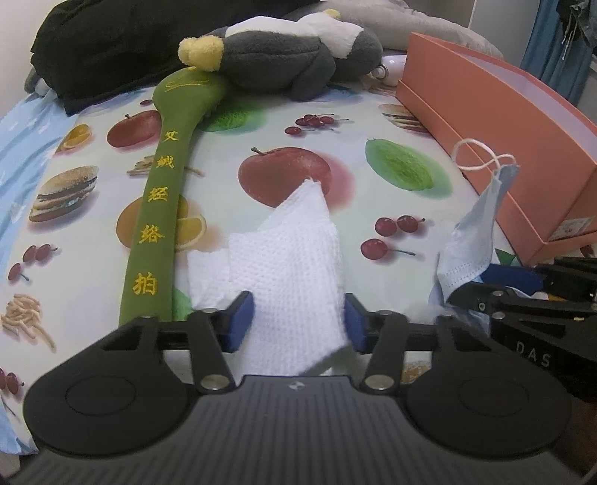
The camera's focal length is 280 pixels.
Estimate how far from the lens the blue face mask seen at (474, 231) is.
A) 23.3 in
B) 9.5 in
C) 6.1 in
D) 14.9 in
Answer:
C) 6.1 in
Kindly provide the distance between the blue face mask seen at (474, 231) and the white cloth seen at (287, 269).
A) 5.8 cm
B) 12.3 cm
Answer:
B) 12.3 cm
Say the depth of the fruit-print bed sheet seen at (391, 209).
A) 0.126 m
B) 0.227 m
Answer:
B) 0.227 m
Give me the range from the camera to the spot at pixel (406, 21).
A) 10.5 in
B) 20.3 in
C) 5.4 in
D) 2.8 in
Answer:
B) 20.3 in
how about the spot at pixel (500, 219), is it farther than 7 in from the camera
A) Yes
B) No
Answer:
A) Yes
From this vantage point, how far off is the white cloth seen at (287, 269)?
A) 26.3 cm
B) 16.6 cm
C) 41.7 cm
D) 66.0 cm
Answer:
B) 16.6 cm
